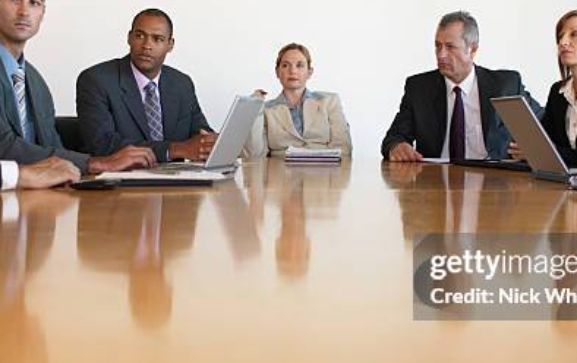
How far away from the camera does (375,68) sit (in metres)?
8.05

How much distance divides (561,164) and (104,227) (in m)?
1.56

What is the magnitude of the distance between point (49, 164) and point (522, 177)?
1.39 meters

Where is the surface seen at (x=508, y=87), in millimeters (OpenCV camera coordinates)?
(1145, -491, 4385)

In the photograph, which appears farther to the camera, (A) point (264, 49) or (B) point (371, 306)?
(A) point (264, 49)

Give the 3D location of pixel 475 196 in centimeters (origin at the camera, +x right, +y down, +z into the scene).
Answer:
(42, 3, 188)

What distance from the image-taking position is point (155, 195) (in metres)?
1.85

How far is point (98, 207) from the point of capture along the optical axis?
1.57m

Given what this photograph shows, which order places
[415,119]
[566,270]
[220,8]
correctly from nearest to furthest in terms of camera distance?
[566,270] → [415,119] → [220,8]

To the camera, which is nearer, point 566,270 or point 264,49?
point 566,270

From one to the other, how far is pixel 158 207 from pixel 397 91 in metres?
6.72

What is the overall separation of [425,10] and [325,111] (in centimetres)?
279

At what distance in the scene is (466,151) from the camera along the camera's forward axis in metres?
4.40

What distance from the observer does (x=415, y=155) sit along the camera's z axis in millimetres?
3717

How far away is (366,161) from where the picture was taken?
3.83m

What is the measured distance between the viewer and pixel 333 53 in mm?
7998

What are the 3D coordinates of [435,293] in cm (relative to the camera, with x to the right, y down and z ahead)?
(13, 10, 73)

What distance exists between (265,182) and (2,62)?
56.2 inches

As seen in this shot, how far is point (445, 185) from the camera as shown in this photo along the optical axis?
2272 millimetres

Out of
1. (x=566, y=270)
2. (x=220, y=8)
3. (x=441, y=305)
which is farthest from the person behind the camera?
(x=220, y=8)

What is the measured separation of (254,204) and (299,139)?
13.1ft

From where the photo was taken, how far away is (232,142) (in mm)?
2918
